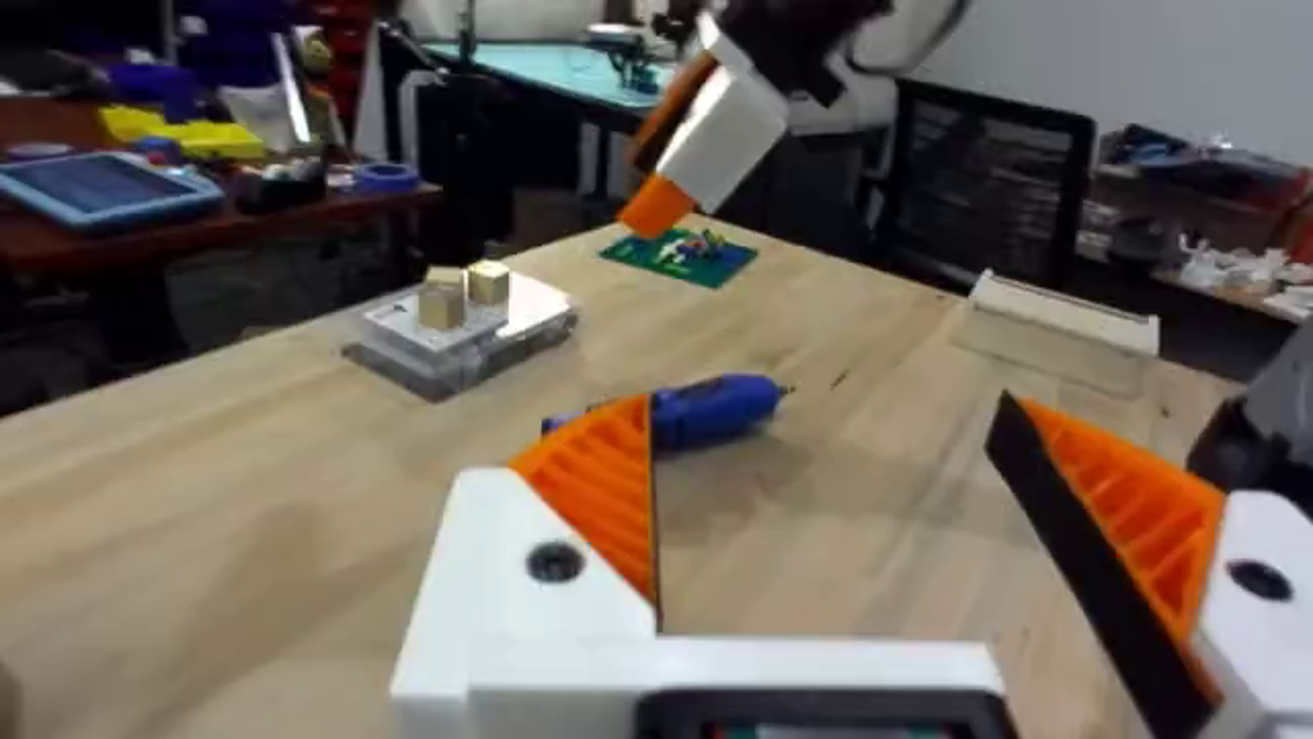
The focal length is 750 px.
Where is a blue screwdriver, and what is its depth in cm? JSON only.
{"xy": [708, 411], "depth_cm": 56.0}
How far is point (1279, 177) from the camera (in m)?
1.64
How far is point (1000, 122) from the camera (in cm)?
157.4
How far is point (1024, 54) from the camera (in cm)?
214.1
